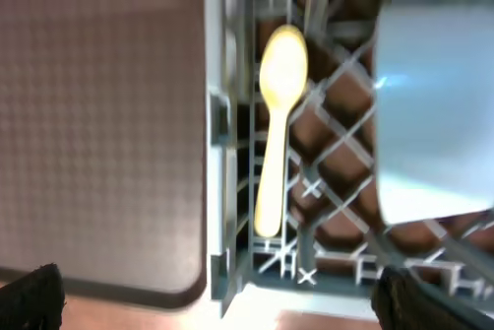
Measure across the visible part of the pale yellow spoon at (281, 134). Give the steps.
Physical span ≈ 15.6 cm
Edges: (278, 232), (285, 24)
Apparent span = √((285 − 278)² + (232 − 24)²) = 208 px
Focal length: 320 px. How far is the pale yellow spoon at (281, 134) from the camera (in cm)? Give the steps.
Depth = focal length × physical span / apparent span = 320 × 15.6 / 208 = 24.0 cm
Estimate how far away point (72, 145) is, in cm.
31.7
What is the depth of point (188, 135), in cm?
28.6
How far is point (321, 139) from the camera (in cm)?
25.8
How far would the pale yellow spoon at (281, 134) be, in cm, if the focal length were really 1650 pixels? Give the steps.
Depth = focal length × physical span / apparent span = 1650 × 15.6 / 208 = 123.8 cm
